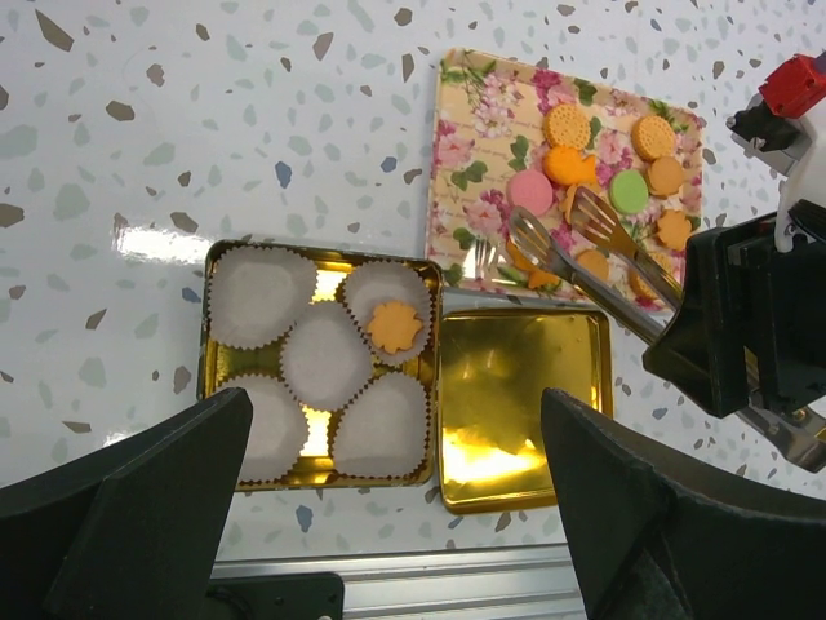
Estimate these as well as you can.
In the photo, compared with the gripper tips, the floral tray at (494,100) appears higher.
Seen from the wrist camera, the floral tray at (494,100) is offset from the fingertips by 3.1 inches to the right.
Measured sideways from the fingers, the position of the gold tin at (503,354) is 3.3 inches to the right.
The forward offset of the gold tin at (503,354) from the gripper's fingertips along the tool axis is 7.7 inches.
